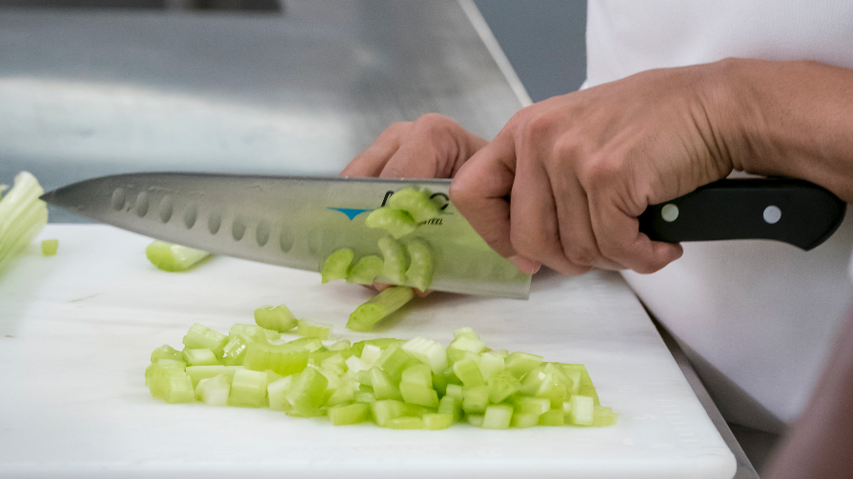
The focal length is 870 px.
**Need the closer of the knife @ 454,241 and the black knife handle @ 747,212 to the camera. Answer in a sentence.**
Of the knife @ 454,241 and the black knife handle @ 747,212, nearest the camera position is the black knife handle.

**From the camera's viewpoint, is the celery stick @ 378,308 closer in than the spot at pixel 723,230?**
no

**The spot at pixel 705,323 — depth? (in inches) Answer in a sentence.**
The z-distance from the camera to the spot at pixel 705,323 is 14.7 inches.

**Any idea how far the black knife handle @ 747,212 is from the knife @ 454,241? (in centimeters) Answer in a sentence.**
The Euclidean distance from the black knife handle @ 747,212 to the knife @ 454,241 measures 13.0 centimeters.

